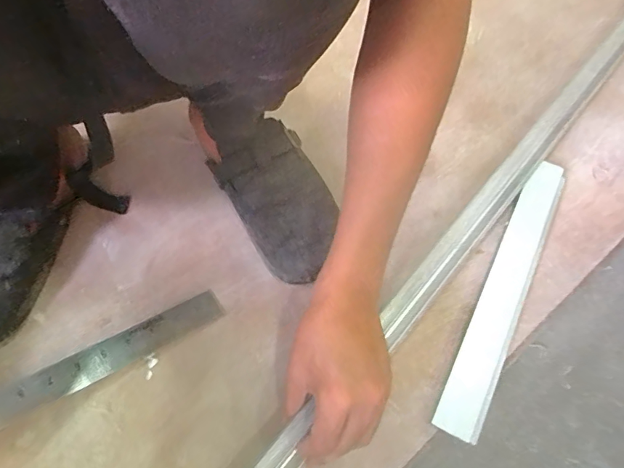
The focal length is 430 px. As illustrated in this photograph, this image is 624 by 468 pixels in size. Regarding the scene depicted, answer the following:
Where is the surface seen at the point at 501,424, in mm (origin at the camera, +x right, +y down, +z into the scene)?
(202, 202, 453)

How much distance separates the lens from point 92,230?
0.525m

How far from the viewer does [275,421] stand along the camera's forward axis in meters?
0.421

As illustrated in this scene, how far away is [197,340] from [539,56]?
64.5 centimetres

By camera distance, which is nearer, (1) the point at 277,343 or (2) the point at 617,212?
(1) the point at 277,343

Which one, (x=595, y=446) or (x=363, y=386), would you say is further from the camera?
(x=595, y=446)

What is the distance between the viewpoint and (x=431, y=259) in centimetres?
43.8

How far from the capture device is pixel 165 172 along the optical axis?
56.1 cm

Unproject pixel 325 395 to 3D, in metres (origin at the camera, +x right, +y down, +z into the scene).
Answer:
(0.010, 0.119, 0.313)

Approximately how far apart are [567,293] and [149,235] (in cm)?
48.8

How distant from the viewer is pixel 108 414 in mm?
427

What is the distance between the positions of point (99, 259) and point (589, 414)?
57.7cm

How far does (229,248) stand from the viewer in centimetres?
51.1

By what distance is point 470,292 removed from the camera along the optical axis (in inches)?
18.67

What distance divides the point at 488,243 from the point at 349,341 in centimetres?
25.9

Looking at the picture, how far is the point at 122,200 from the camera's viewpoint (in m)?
0.544

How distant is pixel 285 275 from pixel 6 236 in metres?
0.304

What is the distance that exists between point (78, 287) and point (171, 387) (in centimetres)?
16.6

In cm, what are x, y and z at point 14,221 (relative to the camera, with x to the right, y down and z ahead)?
(-32.3, -1.4, 46.1)

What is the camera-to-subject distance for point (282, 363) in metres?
0.446

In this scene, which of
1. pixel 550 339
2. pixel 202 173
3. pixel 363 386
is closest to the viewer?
pixel 363 386

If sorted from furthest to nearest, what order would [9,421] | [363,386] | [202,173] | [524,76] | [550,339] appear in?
1. [524,76]
2. [202,173]
3. [550,339]
4. [9,421]
5. [363,386]

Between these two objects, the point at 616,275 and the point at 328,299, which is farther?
the point at 616,275
